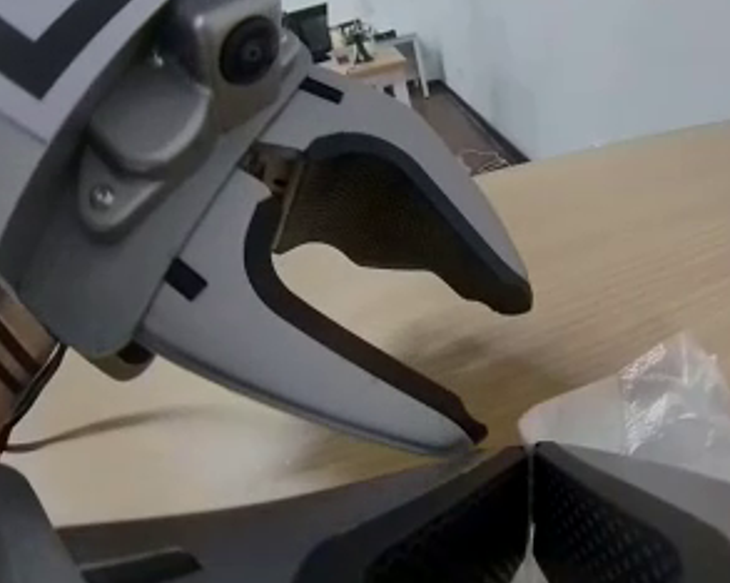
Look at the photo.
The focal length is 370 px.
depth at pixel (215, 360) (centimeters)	9
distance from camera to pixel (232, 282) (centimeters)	10
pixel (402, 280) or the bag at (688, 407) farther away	pixel (402, 280)
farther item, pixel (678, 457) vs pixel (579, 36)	pixel (579, 36)
